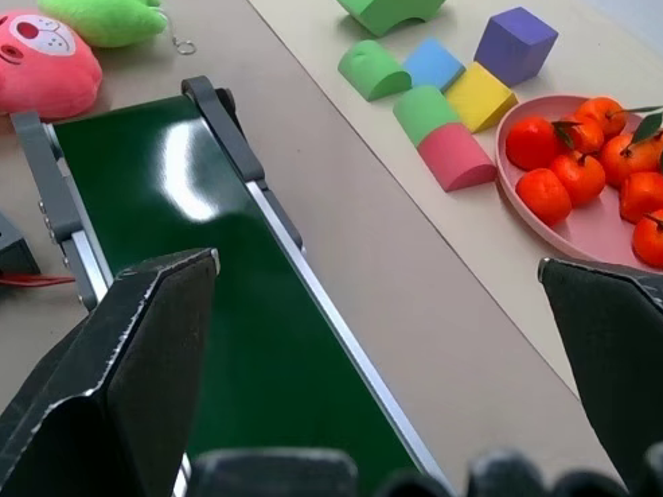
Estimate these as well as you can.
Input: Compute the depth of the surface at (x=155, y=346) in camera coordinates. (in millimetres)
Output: Its depth is about 70 mm.
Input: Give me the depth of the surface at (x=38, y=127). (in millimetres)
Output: Its depth is about 284 mm.
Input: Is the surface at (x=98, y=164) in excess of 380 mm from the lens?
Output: no
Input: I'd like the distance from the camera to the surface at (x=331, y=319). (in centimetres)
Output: Close to 25.0 cm.
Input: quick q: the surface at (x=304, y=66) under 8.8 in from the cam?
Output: no
